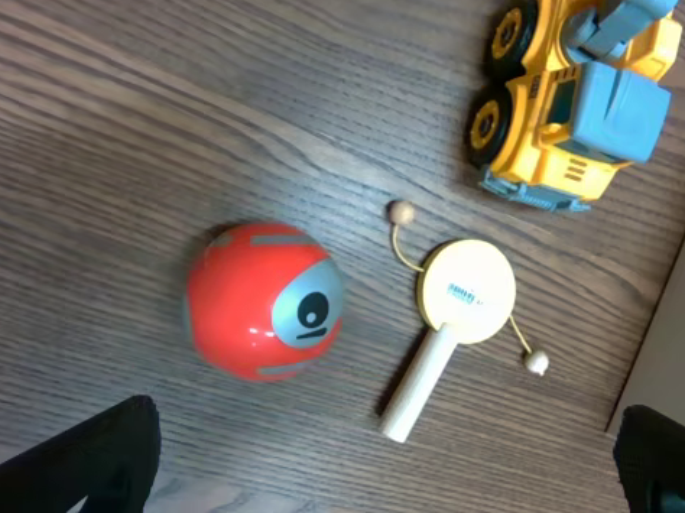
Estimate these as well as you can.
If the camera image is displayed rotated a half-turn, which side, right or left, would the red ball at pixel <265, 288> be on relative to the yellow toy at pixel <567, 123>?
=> right
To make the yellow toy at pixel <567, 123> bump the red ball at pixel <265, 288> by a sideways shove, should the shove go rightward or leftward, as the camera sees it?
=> leftward
